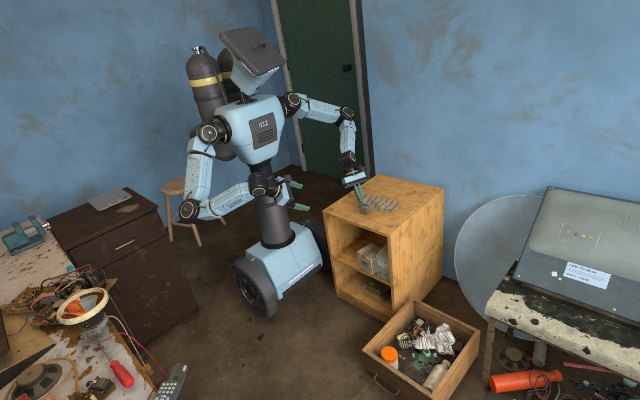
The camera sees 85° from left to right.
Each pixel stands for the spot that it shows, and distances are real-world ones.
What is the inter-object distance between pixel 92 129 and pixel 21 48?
22.89 inches

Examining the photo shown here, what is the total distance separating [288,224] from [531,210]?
113.1cm

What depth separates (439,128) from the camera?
160.7 centimetres

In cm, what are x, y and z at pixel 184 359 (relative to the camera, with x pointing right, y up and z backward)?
(-68.2, -80.3, -175.1)

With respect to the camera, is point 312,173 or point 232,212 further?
point 312,173

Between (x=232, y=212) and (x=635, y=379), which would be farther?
(x=232, y=212)

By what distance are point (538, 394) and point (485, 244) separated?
62.0 cm

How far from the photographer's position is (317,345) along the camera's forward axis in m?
1.71

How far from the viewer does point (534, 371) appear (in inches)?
54.14

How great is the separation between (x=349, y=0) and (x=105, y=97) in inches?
72.76

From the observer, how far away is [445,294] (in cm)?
187.1

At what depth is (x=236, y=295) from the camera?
6.926ft

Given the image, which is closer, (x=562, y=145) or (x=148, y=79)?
(x=562, y=145)

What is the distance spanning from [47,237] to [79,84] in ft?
4.32

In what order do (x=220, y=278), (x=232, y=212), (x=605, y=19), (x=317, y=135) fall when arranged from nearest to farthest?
(x=605, y=19)
(x=220, y=278)
(x=232, y=212)
(x=317, y=135)

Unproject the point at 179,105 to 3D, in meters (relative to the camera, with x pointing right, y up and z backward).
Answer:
(-1.150, 0.773, -2.845)

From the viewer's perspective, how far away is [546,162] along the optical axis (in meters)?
1.35

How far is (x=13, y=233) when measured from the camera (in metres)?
1.43

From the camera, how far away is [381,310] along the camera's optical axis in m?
1.75

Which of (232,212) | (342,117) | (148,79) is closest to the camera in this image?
(342,117)

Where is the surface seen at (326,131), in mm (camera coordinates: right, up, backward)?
(59, 625, -3174)

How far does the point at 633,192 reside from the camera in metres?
1.21

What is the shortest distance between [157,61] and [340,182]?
1798 millimetres
